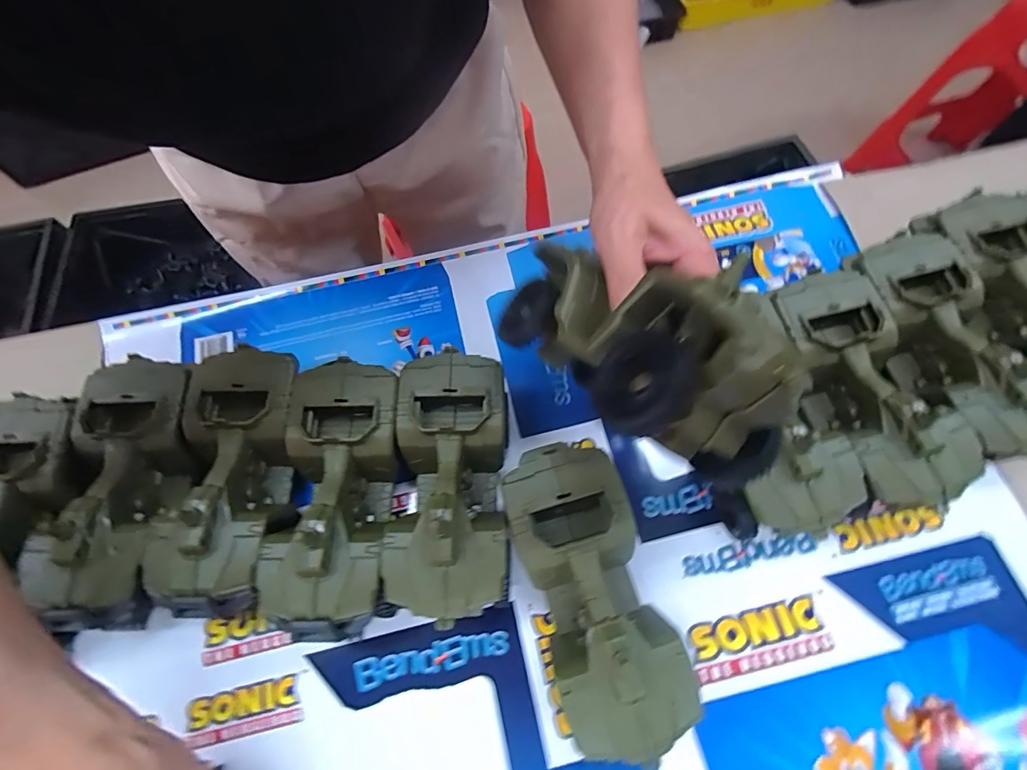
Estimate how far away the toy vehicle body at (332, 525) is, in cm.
34.3
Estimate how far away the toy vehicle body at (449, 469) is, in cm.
34.5
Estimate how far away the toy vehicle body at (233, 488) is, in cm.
35.2
